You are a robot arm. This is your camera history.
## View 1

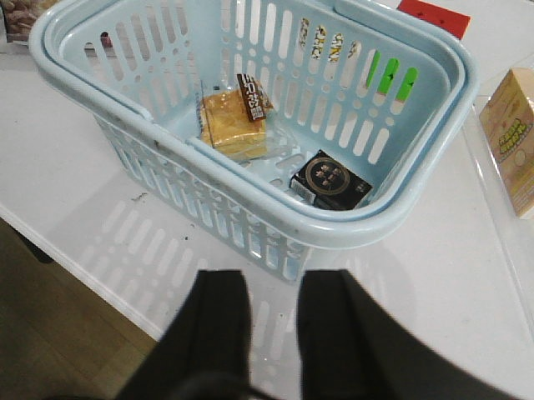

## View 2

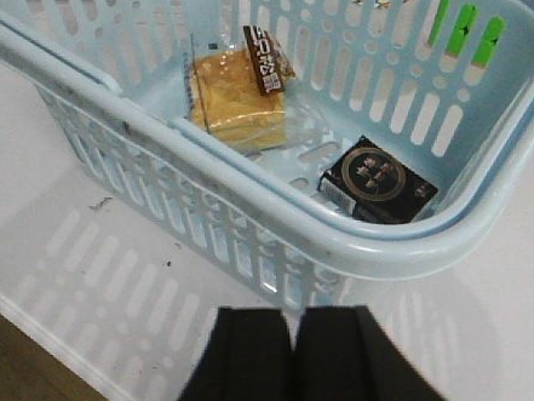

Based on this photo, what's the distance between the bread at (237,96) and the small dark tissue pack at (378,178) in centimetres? 12.2 centimetres
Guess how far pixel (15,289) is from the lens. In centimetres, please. 42.1 centimetres
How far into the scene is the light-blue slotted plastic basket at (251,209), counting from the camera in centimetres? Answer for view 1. 25.3 centimetres
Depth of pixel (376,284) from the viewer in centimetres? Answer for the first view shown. 41.4 centimetres
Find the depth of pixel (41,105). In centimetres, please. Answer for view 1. 52.6 centimetres
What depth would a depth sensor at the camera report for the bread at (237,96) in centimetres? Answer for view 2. 44.7 centimetres
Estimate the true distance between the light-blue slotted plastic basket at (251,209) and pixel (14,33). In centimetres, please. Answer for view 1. 49.2 centimetres
